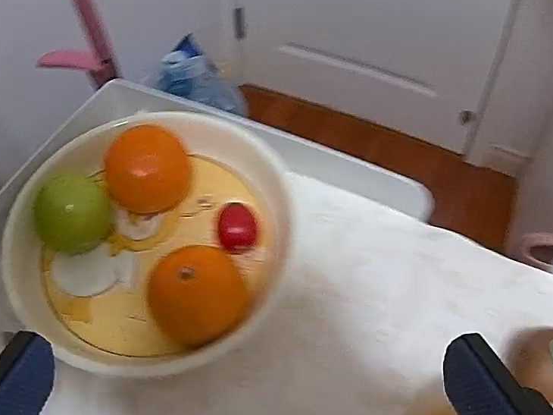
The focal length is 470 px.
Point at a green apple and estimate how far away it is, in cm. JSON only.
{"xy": [73, 213], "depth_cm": 27.7}
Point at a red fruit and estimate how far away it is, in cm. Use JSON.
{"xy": [236, 220], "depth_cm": 29.1}
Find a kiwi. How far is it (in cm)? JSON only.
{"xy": [552, 360], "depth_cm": 21.2}
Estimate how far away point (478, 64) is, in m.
1.047
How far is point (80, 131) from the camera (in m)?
0.355
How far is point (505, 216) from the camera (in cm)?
117.3
